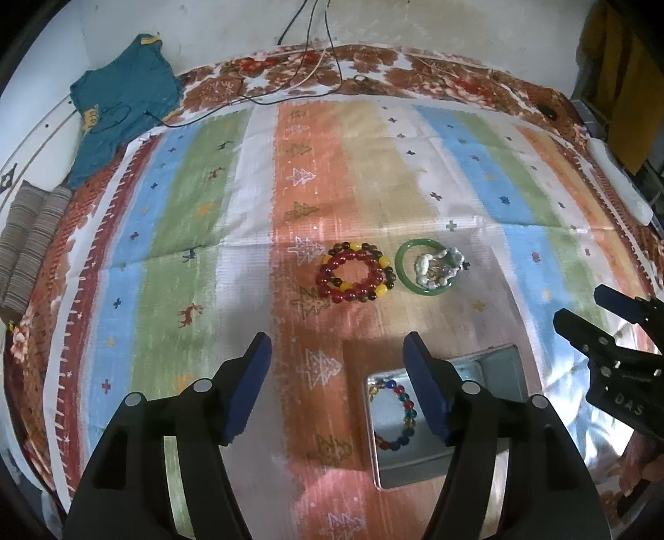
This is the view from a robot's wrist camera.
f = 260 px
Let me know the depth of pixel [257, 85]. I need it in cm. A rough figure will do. around 53 cm
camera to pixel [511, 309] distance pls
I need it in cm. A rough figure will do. around 26 cm
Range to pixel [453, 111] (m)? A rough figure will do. around 0.50 m
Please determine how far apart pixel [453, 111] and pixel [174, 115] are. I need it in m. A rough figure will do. around 0.74 m
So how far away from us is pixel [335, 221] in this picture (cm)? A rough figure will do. around 31 cm
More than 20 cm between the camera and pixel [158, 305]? yes
